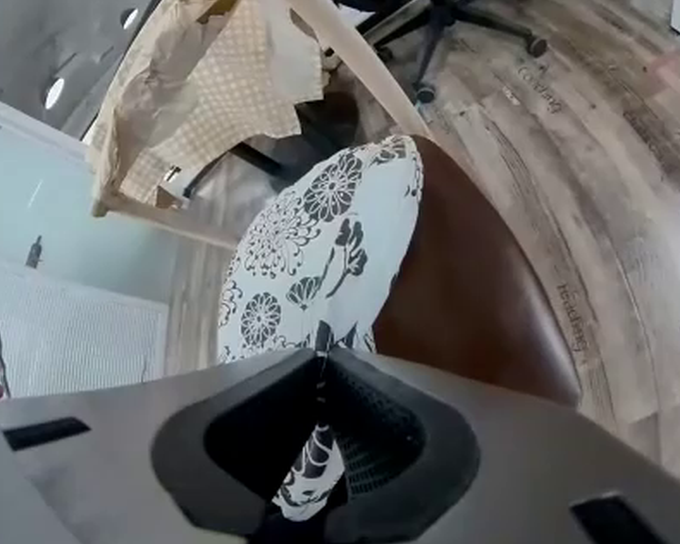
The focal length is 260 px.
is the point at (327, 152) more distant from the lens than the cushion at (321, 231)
Yes.
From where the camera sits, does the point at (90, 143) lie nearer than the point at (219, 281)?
Yes.
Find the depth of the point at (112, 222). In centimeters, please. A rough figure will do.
160 cm.
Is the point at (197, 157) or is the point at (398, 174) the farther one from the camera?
The point at (197, 157).
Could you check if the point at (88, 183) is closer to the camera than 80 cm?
No.
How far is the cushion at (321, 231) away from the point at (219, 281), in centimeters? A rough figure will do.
125 cm.
